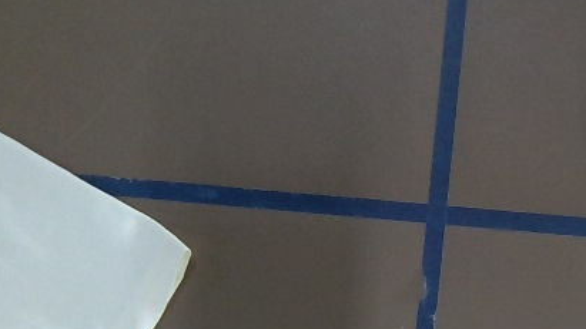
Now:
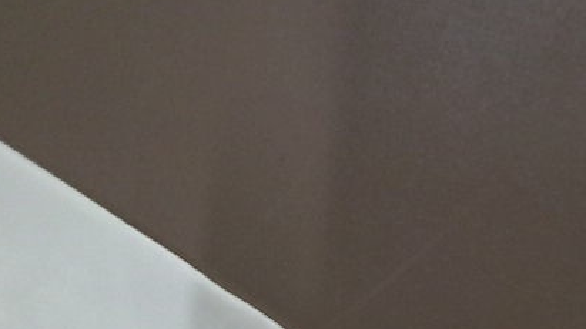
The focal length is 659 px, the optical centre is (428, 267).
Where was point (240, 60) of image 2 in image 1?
[3, 11]
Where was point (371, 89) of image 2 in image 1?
[72, 22]
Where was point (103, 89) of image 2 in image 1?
out of view
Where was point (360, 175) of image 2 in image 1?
[69, 68]
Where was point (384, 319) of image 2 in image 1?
[86, 144]
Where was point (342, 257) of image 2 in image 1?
[63, 112]
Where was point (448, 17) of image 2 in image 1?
out of view
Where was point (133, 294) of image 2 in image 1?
out of view
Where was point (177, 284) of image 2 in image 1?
out of view
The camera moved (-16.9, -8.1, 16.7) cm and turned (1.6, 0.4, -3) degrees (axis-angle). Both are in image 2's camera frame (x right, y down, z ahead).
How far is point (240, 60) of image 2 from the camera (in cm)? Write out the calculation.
In image 1: (3, 11)
Lens distortion: small
Without the rotation = (3, 11) rotated by (-1.6, -0.4, 3) degrees = (15, 9)
Shift in x = 15 - 240 = -225 px
Pixels from centre = 15 - 428 = -413 px
Depth = (focal length × move right - pixels from centre × move ahead) / shift = (659 × (-16.9) - (-413) × 16.7) / (-225) = (-11137.1 - (-6897.1)) / (-225) = -4240 / (-225) = 18.8 cm
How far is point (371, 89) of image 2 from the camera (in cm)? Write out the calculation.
In image 1: (72, 22)
Lens distortion: small
Without the rotation = (72, 22) rotated by (-1.6, -0.4, 3) degrees = (83, 24)
Shift in x = 83 - 371 = -288 px
Pixels from centre = 83 - 428 = -345 px
Depth = (focal length × move right - pixels from centre × move ahead) / shift = (659 × (-16.9) - (-345) × 16.7) / (-288) = (-11137.1 - (-5761.5)) / (-288) = -5375.6 / (-288) = 18.7 cm
